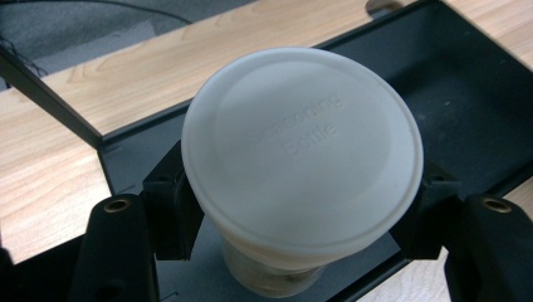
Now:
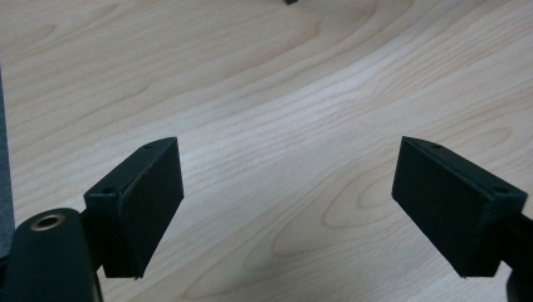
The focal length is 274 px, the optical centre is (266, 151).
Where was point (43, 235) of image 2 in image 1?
on the gripper
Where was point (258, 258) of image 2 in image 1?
out of view
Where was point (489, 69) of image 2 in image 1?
out of view
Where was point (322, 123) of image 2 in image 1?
out of view
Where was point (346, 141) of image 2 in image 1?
out of view
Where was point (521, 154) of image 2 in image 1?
out of view
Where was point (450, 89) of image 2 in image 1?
out of view
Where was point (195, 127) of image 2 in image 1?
out of view
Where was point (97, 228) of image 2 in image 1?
on the gripper
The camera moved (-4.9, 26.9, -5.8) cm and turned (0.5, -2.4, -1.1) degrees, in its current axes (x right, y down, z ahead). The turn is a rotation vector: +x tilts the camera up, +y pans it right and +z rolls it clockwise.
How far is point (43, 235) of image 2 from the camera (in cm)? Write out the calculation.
Match in image 1: it moves with the camera, so can't triangulate
Estimated depth ≈ 5.9 cm
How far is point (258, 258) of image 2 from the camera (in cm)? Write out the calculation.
Match in image 1: out of view, so can't triangulate
Estimated depth ≈ 14.6 cm
